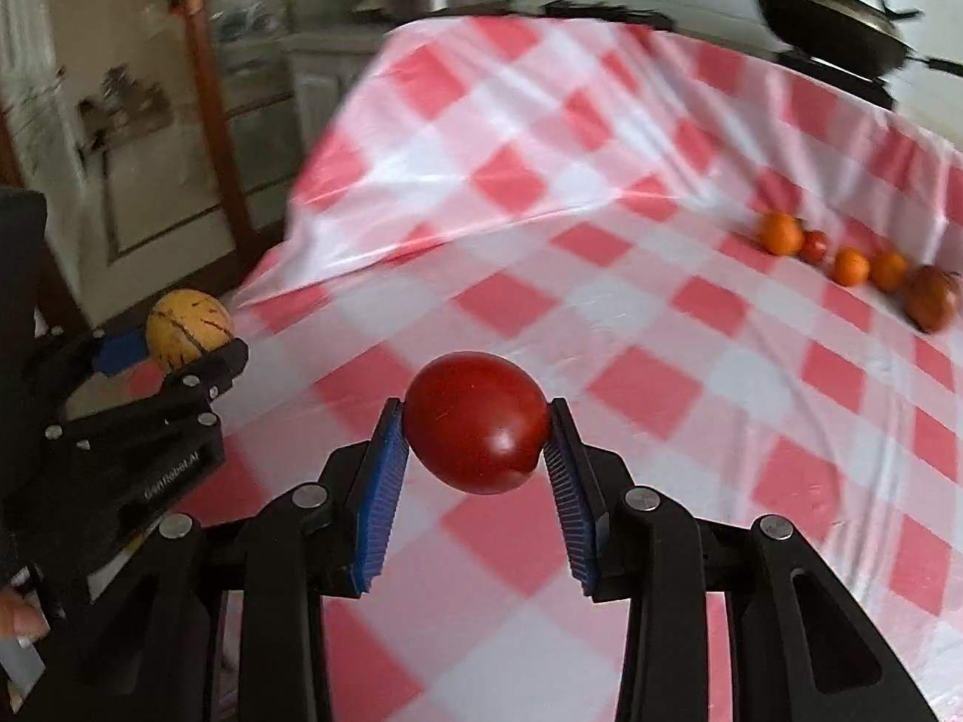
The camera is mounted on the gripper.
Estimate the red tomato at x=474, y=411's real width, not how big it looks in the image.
I'd estimate 3.6 centimeters.
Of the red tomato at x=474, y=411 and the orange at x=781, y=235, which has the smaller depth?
That would be the red tomato.
